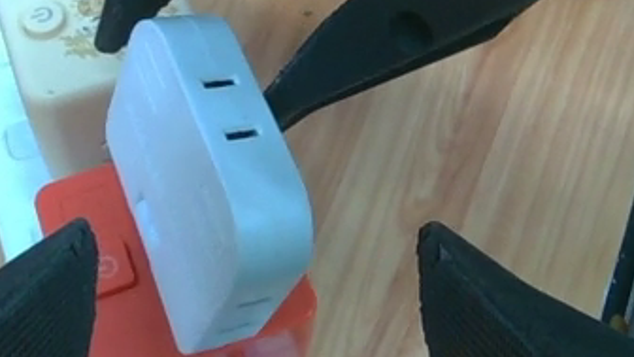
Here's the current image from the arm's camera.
The camera sees the white plug near (210, 180) at a depth of 15.4 centimetres.
